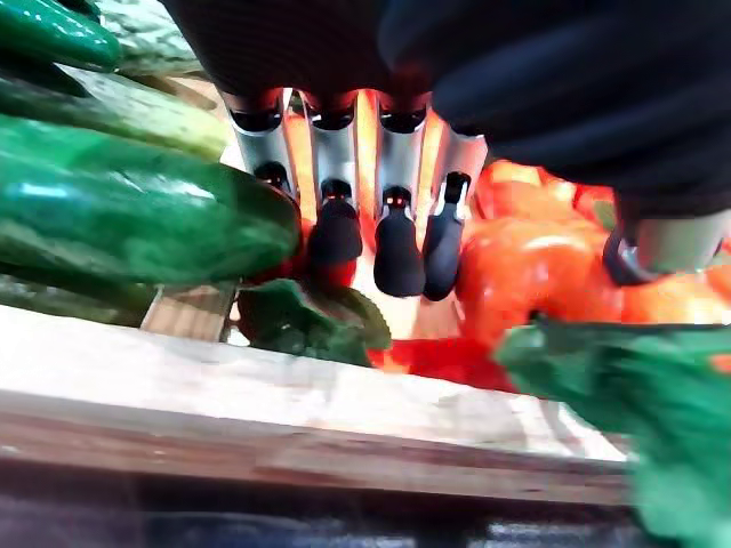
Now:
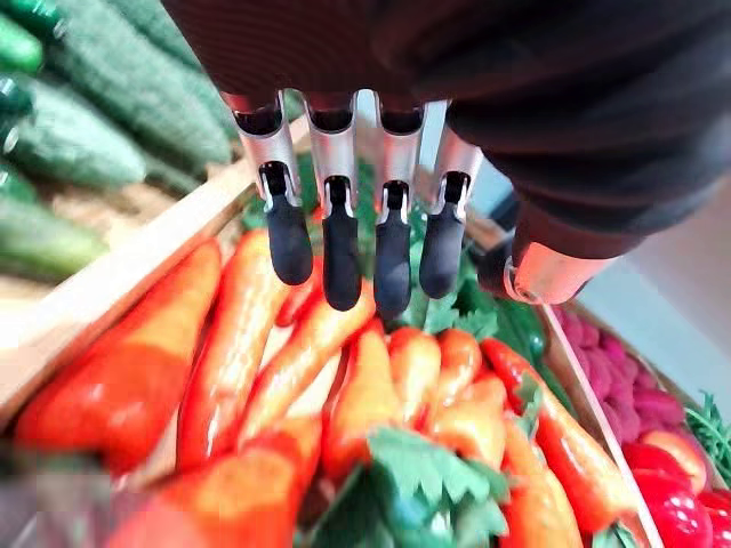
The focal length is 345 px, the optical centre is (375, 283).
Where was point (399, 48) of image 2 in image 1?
on the gripper
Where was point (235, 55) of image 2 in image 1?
on the gripper
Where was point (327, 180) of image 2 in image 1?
moved
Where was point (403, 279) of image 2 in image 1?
moved
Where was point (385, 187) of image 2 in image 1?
moved
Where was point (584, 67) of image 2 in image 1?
on the gripper
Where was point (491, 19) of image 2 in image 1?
on the gripper
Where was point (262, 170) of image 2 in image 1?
moved
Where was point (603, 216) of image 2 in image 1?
on the gripper
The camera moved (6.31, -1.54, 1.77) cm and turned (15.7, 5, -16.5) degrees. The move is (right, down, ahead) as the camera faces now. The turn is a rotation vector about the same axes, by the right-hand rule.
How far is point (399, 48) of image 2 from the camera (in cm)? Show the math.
In image 1: it moves with the camera, so can't triangulate
Depth by eye ≈ 5.6 cm
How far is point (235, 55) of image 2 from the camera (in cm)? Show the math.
In image 1: it moves with the camera, so can't triangulate
Depth by eye ≈ 7.0 cm
